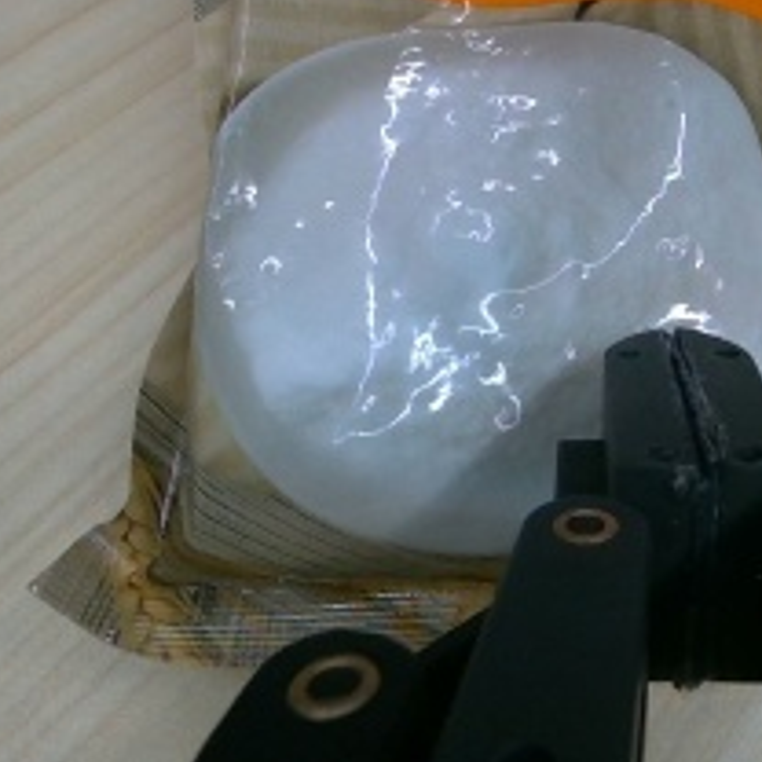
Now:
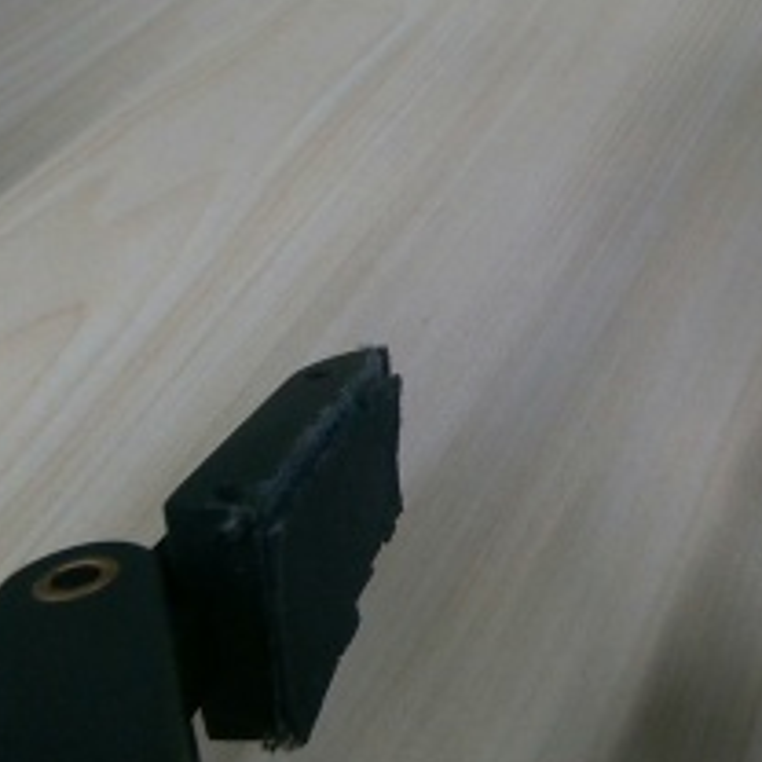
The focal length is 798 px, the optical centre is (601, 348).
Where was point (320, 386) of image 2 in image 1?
on the gripper
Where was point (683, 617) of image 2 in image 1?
out of view
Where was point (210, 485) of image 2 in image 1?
on the gripper
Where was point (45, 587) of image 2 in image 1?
on the gripper
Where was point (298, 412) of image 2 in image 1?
on the gripper
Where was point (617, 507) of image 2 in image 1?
out of view
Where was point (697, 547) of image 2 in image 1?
out of view
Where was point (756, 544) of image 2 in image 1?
out of view
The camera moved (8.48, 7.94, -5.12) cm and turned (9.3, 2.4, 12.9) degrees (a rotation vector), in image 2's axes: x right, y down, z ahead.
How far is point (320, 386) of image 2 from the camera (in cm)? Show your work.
Match in image 1: it moves with the camera, so can't triangulate
Depth by eye ≈ 8.3 cm
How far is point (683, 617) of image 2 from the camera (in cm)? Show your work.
Match in image 1: out of view, so can't triangulate
Depth by eye ≈ 13.4 cm
